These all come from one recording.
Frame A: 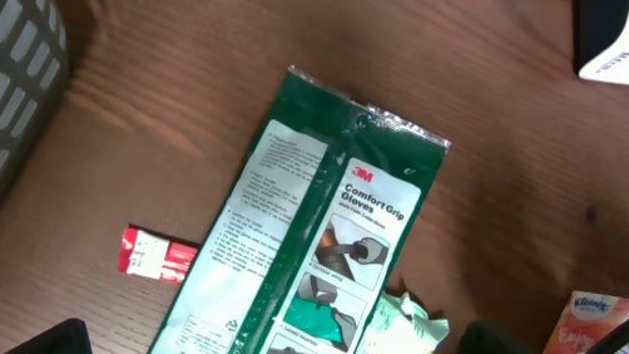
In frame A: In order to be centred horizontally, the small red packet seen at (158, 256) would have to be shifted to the right.
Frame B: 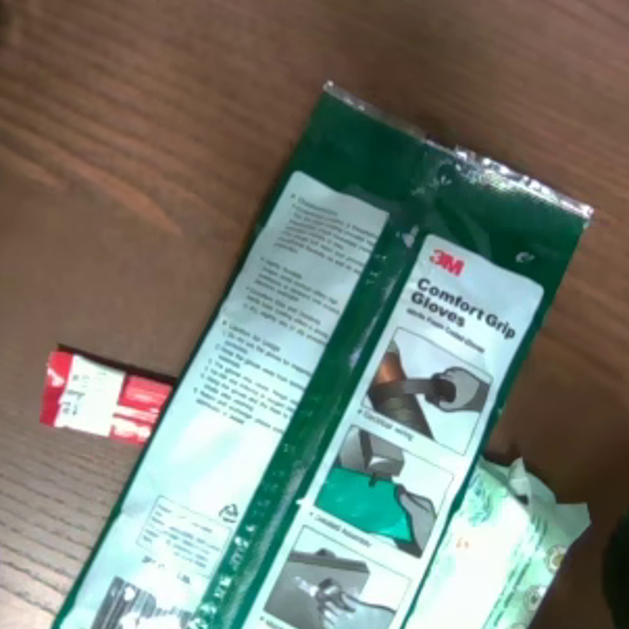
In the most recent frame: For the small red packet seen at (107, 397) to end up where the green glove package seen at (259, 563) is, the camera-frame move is 6.9 centimeters right, 6.8 centimeters down and 2.0 centimeters back.
